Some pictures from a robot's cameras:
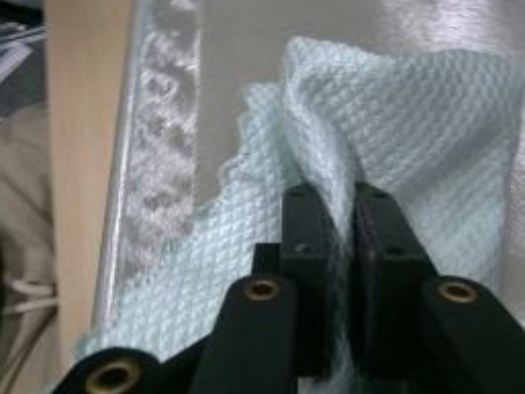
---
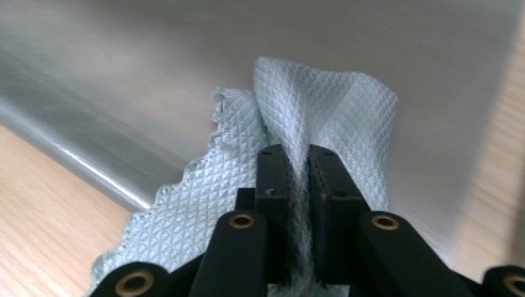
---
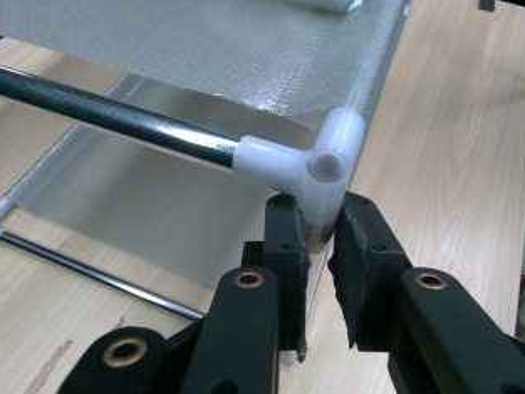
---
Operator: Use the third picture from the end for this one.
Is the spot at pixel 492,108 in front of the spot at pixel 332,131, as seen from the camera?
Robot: No.
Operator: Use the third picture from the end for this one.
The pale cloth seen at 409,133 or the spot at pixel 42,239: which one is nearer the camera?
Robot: The pale cloth seen at 409,133.
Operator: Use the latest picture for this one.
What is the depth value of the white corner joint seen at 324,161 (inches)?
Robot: ~3.6 in.
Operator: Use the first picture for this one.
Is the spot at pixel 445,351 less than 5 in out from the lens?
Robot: Yes.
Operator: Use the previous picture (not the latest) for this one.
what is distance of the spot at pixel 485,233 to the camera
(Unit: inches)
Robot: ~6.5 in.
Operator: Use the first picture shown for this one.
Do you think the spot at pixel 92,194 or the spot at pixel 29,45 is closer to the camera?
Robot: The spot at pixel 92,194.
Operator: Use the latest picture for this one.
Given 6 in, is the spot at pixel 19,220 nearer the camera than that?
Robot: No.
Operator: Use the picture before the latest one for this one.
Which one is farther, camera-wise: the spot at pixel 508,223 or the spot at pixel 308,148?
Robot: The spot at pixel 508,223.
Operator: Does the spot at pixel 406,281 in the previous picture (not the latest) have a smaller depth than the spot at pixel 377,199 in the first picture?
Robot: Yes.
